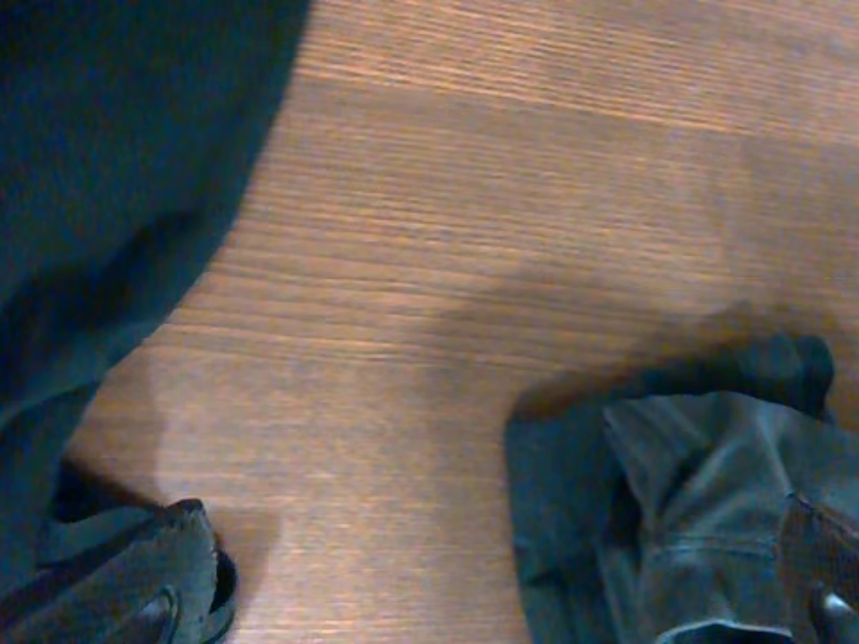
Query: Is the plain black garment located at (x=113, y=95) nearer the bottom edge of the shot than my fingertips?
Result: No.
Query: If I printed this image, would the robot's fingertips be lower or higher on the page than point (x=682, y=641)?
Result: The robot's fingertips are higher in the image.
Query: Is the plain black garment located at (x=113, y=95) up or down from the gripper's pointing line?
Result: For pointing at the plain black garment located at (x=113, y=95), the required vertical shift in the gripper frame is up.
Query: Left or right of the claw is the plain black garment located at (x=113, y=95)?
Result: Easy: left.
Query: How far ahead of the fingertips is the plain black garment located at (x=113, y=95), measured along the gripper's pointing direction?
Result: The plain black garment located at (x=113, y=95) is 5.2 inches ahead.
